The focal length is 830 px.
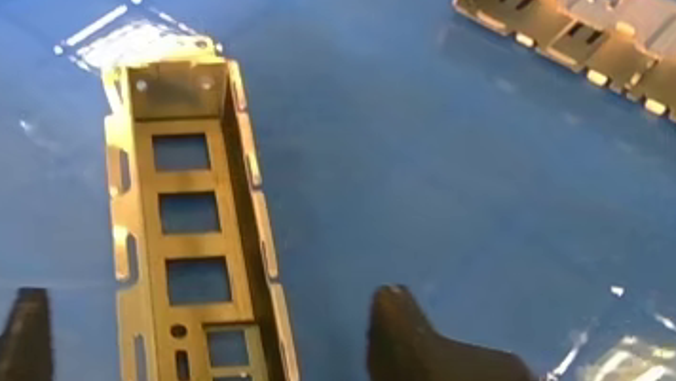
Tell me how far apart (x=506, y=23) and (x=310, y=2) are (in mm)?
58

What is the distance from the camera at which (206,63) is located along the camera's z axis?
0.676ft

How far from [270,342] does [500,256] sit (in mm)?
69

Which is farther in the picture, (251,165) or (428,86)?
(428,86)

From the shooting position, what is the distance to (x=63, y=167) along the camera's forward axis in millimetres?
211

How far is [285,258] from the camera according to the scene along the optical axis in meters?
0.205

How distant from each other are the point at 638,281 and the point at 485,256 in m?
0.037

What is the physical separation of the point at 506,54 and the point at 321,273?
0.331 feet

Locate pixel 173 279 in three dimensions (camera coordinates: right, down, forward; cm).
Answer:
(-3.8, 2.0, 18.7)

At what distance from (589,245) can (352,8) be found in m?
0.103

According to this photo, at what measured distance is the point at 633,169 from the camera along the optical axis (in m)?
0.243

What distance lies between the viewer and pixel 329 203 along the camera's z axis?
0.717 ft

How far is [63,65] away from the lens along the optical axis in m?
0.236

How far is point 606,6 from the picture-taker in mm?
264

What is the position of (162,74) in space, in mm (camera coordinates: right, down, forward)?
(-44, -29, 206)

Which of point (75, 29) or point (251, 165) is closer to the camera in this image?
point (251, 165)

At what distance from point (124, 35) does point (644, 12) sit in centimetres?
14.9

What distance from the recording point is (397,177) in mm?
228

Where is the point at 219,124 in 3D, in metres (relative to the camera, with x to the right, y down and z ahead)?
(-0.031, -0.017, 0.216)

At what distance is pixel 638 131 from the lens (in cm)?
25.3
